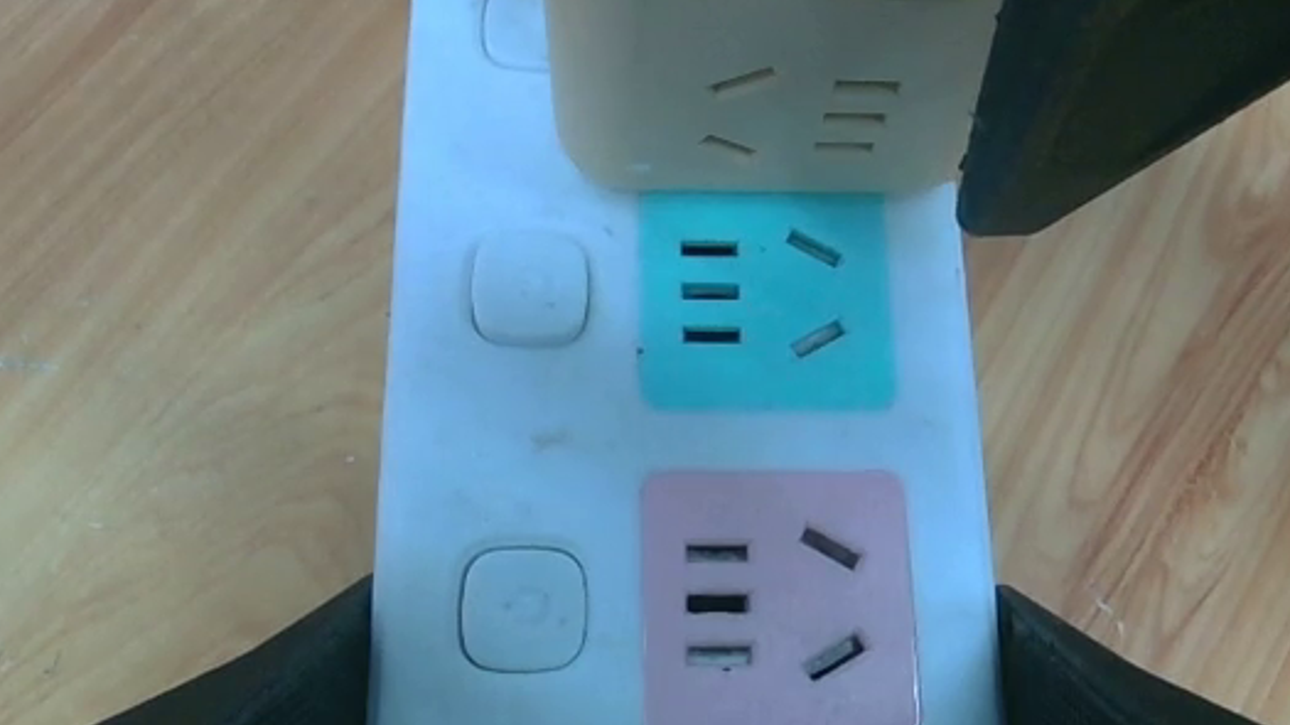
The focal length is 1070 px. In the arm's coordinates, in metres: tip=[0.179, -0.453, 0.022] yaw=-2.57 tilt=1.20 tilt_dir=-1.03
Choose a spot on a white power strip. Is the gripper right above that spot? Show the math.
White power strip: pixel (458, 436)
Going straight down, the gripper lands at: (701, 602)
Error right in the image ≈ -0.032 m
Error up in the image ≈ 0.016 m
Image right, in the arm's axes = (cos(yaw), sin(yaw)) = (cos(-2.57), sin(-2.57)) = (-0.841, -0.541)
Image up, in the arm's axes = (-sin(yaw), cos(yaw)) = (0.541, -0.841)
Move = error right * image right + error up * image up = -0.032 * (-0.841, -0.541) + 0.016 * (0.541, -0.841) = (0.036, 0.004) m
New position = tip + move = (0.179, -0.453) + (0.036, 0.004) = (0.215, -0.449) m
Distance to move = sqrt(0.036^2 + 0.004^2) = 0.036 m
Lined up (within 0.02 m)? 0.036 >= 0.02, so no
